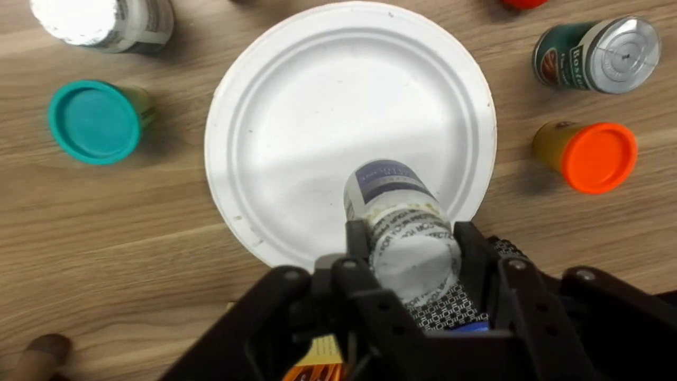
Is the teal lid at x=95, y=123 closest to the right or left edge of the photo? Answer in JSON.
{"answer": "left"}

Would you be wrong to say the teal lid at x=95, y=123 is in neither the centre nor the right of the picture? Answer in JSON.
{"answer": "no"}

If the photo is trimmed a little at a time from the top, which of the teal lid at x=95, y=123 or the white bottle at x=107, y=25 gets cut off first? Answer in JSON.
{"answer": "the white bottle"}

